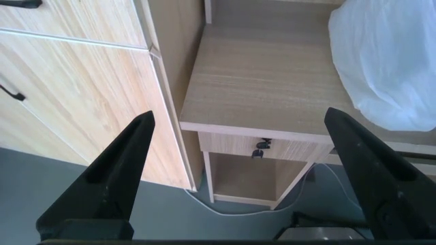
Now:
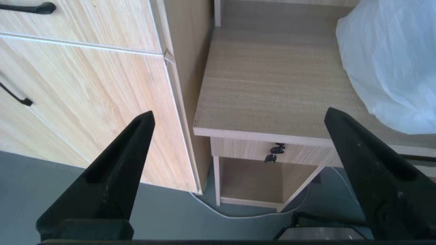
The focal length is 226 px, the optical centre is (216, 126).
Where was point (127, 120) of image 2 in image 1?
[118, 115]
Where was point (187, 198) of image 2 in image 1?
[182, 195]
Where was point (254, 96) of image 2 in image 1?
[241, 92]
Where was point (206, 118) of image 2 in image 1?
[193, 112]
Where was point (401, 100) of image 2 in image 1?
[385, 96]
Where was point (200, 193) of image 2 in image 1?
[194, 190]
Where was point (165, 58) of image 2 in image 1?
[150, 52]
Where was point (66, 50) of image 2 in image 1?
[54, 44]
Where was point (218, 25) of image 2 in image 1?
[209, 22]
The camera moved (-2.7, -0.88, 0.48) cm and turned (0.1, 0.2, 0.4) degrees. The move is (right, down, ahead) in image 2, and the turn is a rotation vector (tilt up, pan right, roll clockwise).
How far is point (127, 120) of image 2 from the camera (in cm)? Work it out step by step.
Same point in image 1: (118, 115)
Lens distortion: small
Without the rotation = (118, 115) rotated by (-0.1, -0.2, -0.4) degrees = (117, 116)
Disparity in x = 117 − 127 = -10 px
Pixels from centre = 117 − 216 = -99 px
Depth = (focal length × move right − pixels from centre × move ahead) / disparity = (226 × (-2.7) − (-99) × 0.48) / (-10) = (-610.2 − (-47.52)) / (-10) = -562.68 / (-10) = 56.3 cm
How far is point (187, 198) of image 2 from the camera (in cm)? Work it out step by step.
Same point in image 1: (182, 195)
Lens distortion: small
Without the rotation = (182, 195) rotated by (-0.1, -0.2, -0.4) degrees = (182, 196)
Disparity in x = 182 − 187 = -5 px, too small to triangulate
Estimated depth ≈ 103.9 cm
